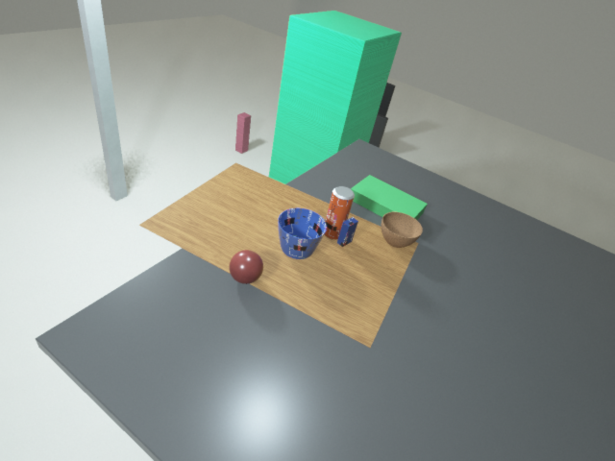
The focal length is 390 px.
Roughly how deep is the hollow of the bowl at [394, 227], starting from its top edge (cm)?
5.2cm

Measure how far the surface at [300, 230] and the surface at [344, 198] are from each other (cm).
14.1cm

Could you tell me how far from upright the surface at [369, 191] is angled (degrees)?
89 degrees

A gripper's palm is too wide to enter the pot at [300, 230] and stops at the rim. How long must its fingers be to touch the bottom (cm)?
7.6cm

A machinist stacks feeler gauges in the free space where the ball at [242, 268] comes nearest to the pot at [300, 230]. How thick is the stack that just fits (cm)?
7.7cm

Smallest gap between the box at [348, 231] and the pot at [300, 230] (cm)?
5.2cm

